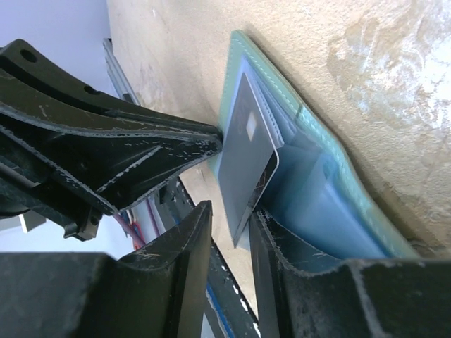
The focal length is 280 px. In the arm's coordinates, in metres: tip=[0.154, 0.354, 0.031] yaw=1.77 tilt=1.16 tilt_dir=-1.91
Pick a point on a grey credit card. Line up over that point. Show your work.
Grey credit card: at (249, 158)
Where the gripper would land: (238, 204)
Error right in the image ≈ 0.010 m
Error up in the image ≈ 0.031 m
Image right, in the arm's axes = (cos(yaw), sin(yaw)) = (cos(1.77), sin(1.77)) = (-0.198, 0.980)
Image up, in the arm's axes = (-sin(yaw), cos(yaw)) = (-0.980, -0.198)
Move = error right · image right + error up · image up = 0.010 · (-0.198, 0.980) + 0.031 · (-0.980, -0.198) = (-0.032, 0.004) m
Goal = tip + move = (0.154, 0.354) + (-0.032, 0.004) = (0.122, 0.358) m
Distance to move = √((-0.032)² + 0.004²) = 0.032 m
Lined up already (within 0.02 m)? 0.032 ≥ 0.02, so no
